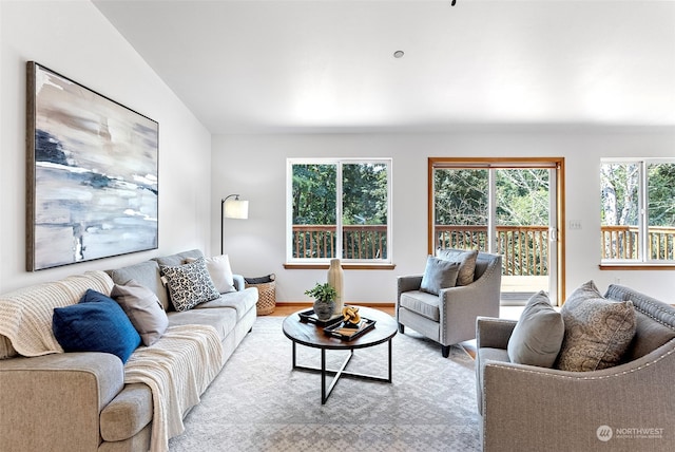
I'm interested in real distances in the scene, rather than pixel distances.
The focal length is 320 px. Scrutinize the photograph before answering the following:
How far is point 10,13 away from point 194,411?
247cm

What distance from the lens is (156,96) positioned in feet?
10.3

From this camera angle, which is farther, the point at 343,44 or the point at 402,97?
the point at 402,97

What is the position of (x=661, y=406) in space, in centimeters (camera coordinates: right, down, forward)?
(125, 69, 125)

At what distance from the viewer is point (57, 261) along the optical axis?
1.97 meters

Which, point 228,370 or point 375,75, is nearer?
point 228,370

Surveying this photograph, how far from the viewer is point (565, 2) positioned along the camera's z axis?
2371 mm

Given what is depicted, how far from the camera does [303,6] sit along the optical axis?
2426 millimetres

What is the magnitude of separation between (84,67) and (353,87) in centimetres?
223

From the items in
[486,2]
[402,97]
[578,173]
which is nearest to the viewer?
[486,2]

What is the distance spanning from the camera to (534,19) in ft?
8.19

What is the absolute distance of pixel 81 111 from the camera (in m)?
2.14

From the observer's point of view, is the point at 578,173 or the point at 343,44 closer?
the point at 343,44

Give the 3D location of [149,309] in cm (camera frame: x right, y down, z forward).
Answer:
(-119, 53, 204)

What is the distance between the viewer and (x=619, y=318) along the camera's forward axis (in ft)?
4.41

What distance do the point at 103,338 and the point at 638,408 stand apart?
236cm

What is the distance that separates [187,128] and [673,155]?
20.3 ft

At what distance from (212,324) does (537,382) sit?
2.04 m

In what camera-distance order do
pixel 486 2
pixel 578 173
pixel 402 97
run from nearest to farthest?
pixel 486 2
pixel 402 97
pixel 578 173

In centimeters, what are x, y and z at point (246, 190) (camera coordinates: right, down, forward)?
(-125, -48, 443)

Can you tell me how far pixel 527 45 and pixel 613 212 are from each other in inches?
119

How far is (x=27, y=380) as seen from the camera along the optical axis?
135 cm

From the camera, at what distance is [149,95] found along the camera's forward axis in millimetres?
3008
